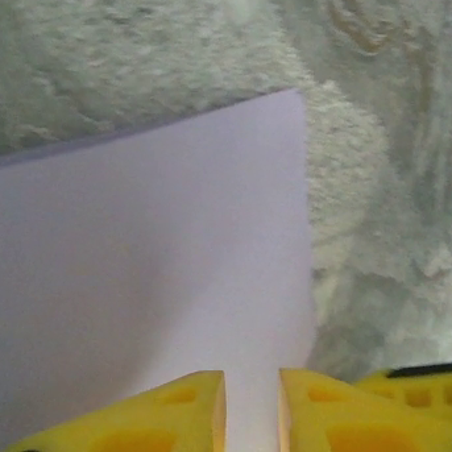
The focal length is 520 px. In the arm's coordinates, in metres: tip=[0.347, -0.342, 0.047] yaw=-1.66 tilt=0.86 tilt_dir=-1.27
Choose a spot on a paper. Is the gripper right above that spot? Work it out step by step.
Paper: pixel (86, 273)
Where the gripper would land: (155, 351)
Error right in the picture: about -0.016 m
Error up in the picture: about 0.021 m
Picture right, in the arm's axes = (cos(yaw), sin(yaw)) = (cos(-1.66), sin(-1.66)) = (-0.089, -0.996)
Picture up, in the arm's axes = (-sin(yaw), cos(yaw)) = (0.996, -0.089)
Move = error right * picture right + error up * picture up = -0.016 * (-0.089, -0.996) + 0.021 * (0.996, -0.089) = (0.022, 0.014) m
Target = tip + move = (0.347, -0.342) + (0.022, 0.014) = (0.369, -0.328) m
Distance to move = sqrt(0.022^2 + 0.014^2) = 0.026 m
Lined up (within 0.02 m)? 0.026 >= 0.02, so no
